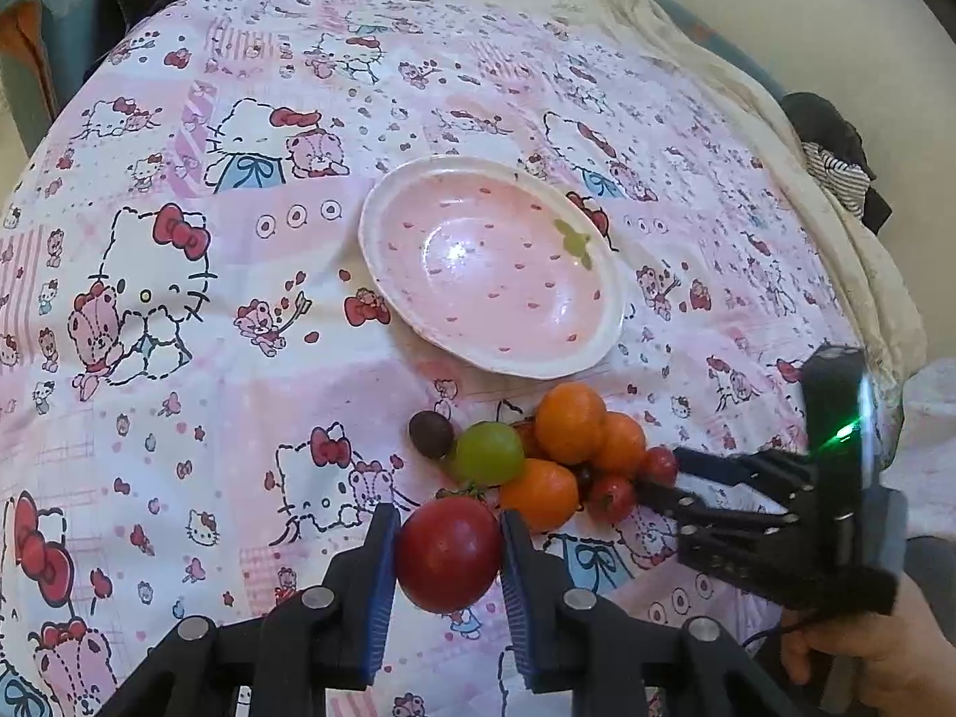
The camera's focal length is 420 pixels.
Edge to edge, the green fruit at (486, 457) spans 3.4 cm.
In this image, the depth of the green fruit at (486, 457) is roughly 19.4 cm.
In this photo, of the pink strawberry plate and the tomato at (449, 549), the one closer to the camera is the tomato.
